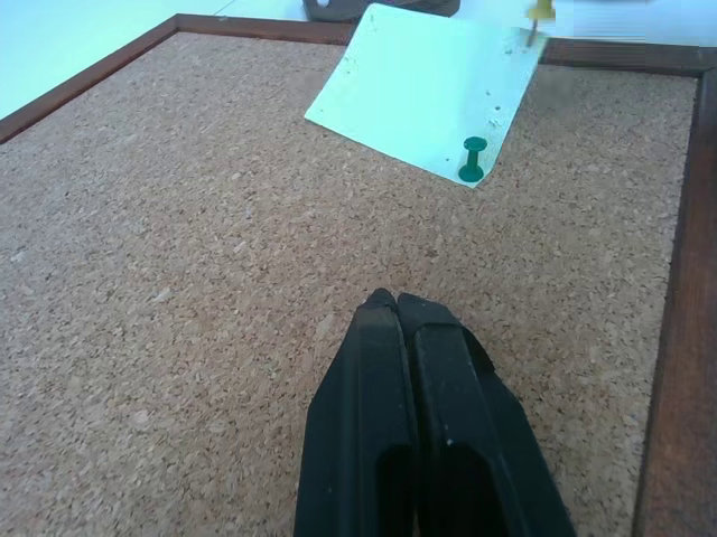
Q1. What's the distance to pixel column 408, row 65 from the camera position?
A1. 16 cm

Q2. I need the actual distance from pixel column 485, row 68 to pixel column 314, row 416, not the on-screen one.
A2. 13 cm

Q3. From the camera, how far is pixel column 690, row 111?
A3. 14 cm

